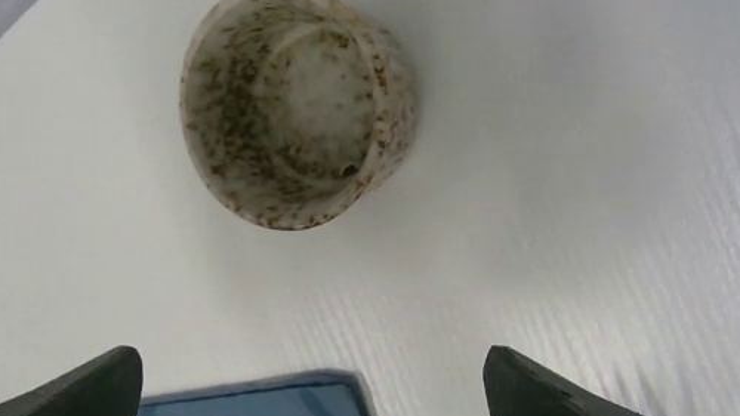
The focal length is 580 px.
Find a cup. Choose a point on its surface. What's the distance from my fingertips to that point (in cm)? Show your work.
Where the fingertips would meet: pixel (311, 356), depth: about 14.9 cm
Cup: pixel (296, 102), depth: about 20.1 cm
Ahead = object depth - fingertip depth = 20.1 - 14.9 = 5.2 cm
Right of the fingertips: about -0.6 cm
Down from the fingertips: about -8.0 cm
Total distance = sqrt(ahead^2 + right^2 + down^2) = sqrt(5.2^2 + (-0.6)^2 + (-8.0)^2) = 9.6 cm
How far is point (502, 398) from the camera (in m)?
0.14
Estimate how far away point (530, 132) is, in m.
0.18
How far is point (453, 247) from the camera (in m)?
0.20
